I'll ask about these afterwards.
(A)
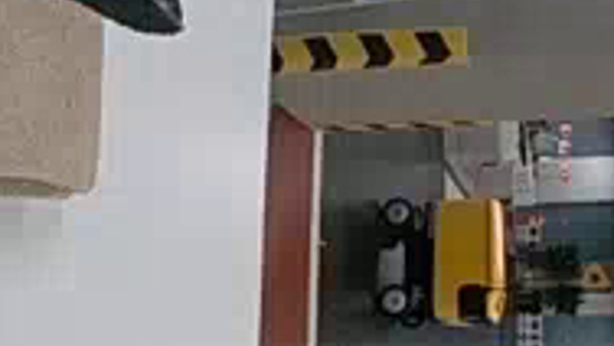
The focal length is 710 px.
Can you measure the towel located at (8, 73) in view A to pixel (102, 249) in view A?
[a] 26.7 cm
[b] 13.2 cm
[b]

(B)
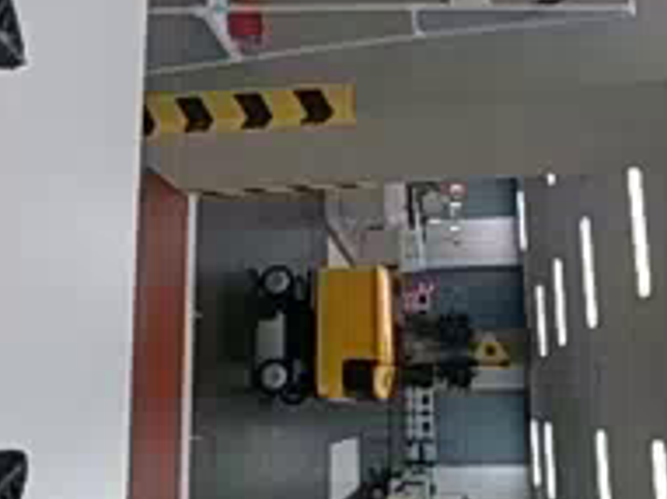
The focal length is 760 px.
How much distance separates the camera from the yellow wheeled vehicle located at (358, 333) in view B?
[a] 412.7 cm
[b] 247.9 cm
[a]

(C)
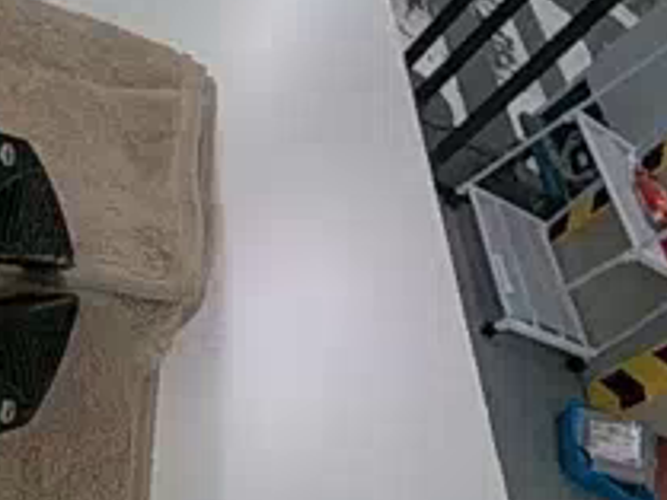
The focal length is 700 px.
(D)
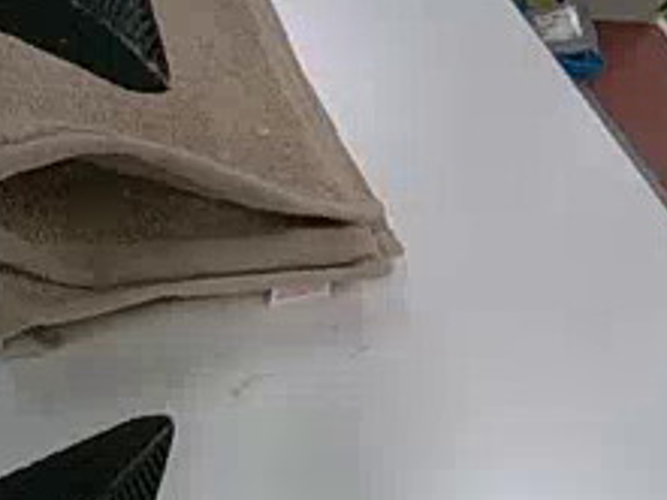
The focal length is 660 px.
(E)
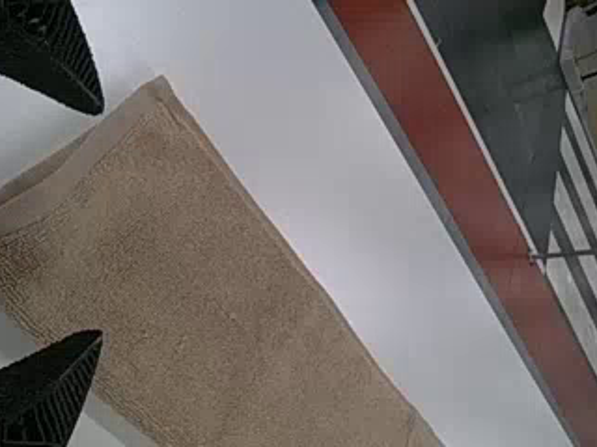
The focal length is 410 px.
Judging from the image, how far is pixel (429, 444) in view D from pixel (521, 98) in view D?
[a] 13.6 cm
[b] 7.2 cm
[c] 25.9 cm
[c]

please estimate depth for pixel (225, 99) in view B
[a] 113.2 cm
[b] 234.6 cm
[b]

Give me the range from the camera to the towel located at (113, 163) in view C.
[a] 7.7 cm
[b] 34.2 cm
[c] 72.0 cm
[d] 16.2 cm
[b]

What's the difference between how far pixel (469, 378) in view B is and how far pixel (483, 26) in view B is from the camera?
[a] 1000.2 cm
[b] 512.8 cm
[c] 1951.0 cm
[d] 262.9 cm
[a]

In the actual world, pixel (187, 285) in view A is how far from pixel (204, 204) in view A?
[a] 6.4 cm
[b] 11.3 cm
[a]

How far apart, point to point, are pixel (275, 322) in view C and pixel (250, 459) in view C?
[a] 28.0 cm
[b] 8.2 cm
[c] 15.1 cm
[b]

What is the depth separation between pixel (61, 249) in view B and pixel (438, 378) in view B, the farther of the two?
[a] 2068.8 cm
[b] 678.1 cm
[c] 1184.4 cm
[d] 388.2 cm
[c]

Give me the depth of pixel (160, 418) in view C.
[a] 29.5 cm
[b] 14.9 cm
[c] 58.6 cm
[a]

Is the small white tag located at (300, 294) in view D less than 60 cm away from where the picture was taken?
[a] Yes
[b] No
[a]

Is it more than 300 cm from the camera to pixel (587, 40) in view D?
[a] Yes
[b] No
[b]

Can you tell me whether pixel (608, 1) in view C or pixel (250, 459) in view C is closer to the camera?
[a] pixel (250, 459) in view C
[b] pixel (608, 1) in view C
[a]

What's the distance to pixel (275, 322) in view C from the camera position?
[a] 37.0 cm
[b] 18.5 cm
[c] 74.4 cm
[a]

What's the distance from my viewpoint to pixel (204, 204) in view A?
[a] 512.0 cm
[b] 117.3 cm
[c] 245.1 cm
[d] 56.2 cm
[d]

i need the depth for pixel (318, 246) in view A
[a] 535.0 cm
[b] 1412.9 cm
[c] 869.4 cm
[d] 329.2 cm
[d]

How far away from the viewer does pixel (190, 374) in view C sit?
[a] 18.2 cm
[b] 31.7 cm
[b]

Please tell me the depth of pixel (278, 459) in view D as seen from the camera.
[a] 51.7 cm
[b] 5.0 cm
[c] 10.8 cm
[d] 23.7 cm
[d]

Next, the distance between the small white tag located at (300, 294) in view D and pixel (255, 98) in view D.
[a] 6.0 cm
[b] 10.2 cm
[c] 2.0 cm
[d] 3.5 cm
[b]

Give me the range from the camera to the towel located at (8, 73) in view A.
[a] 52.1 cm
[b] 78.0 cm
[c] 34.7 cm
[c]

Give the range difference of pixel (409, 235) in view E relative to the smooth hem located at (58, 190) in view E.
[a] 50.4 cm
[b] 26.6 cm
[b]

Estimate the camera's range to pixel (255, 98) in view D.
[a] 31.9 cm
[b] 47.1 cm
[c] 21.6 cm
[a]

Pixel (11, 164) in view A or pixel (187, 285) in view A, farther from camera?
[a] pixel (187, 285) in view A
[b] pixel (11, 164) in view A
[a]

